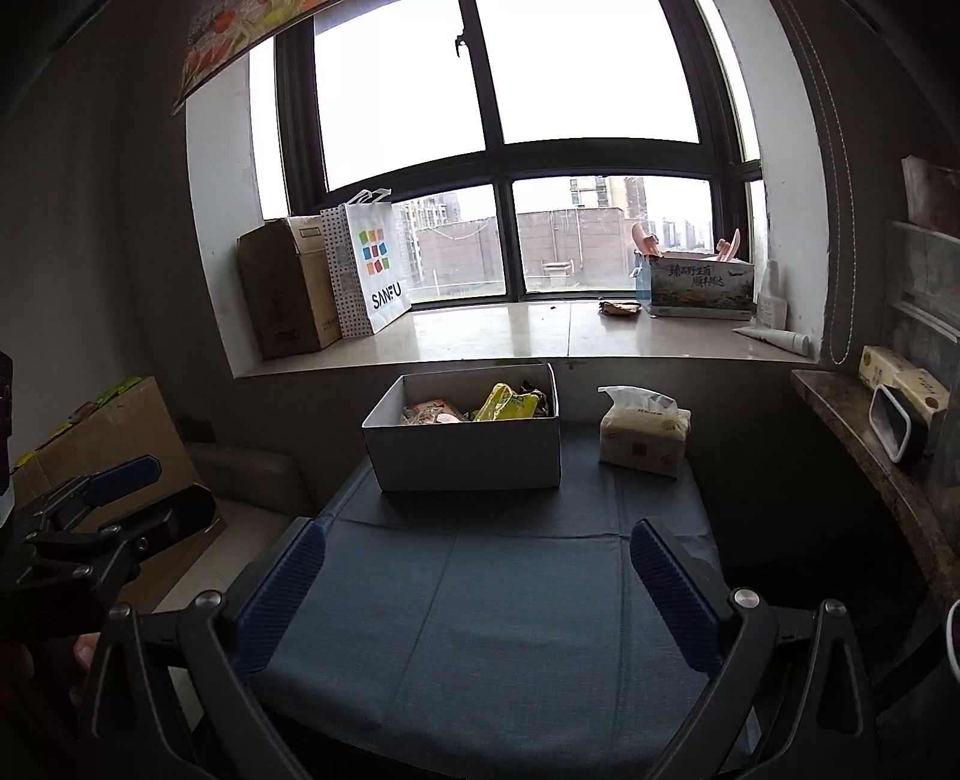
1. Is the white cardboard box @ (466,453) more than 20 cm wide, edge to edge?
yes
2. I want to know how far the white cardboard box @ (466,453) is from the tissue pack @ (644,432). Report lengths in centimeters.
26.5 cm
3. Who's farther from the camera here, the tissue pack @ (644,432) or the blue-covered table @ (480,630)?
the tissue pack
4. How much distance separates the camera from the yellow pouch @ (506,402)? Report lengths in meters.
0.585 m
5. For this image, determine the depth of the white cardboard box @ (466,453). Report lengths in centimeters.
53.1 cm
